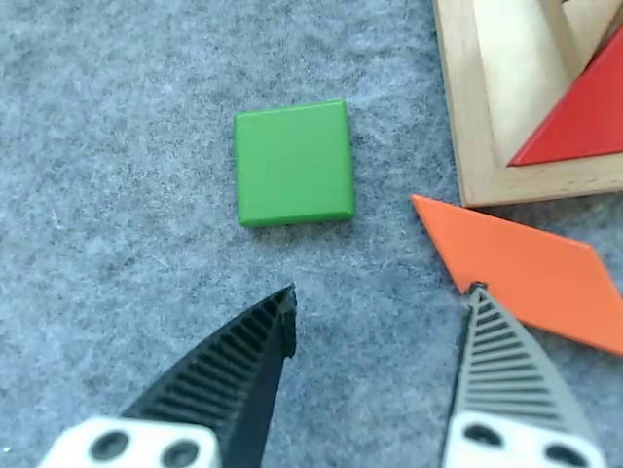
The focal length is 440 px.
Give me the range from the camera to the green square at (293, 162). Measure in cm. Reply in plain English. The distance between the lens and the green square at (293, 162) is 12.9 centimeters.
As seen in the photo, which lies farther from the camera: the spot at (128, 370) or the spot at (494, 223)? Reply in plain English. Between the spot at (128, 370) and the spot at (494, 223), the one lying at greater depth is the spot at (128, 370).
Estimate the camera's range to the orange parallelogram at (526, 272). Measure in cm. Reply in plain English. The distance from the camera to the orange parallelogram at (526, 272) comes out to 11.7 centimeters.
